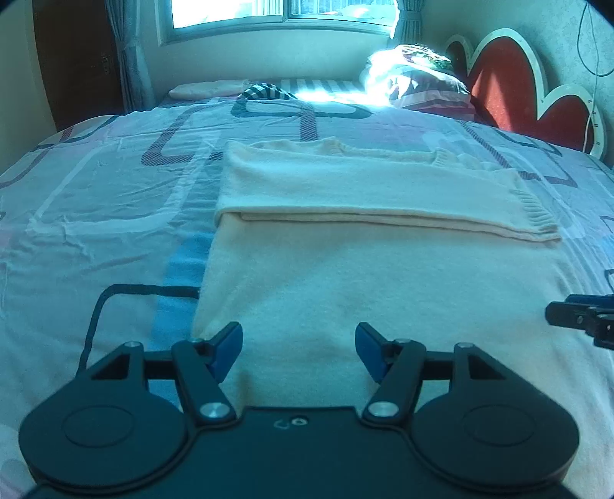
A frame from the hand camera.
Range to the cream sweater located at 376,284? Use a full sentence.
Answer:
The z-distance from the camera to the cream sweater located at 376,284 is 20.2 centimeters.
Check the photo: how much farther is the bed located at 96,214 than the spot at pixel 76,347? Use a full sentence.
Answer:
Along the optical axis, the bed located at 96,214 is offset behind the spot at pixel 76,347 by 10.6 centimeters.
Could you estimate how far the spot at pixel 503,149 is from the camera? Use a full sentence.
Answer:
Seen from the camera, the spot at pixel 503,149 lies at a depth of 42.6 centimeters.
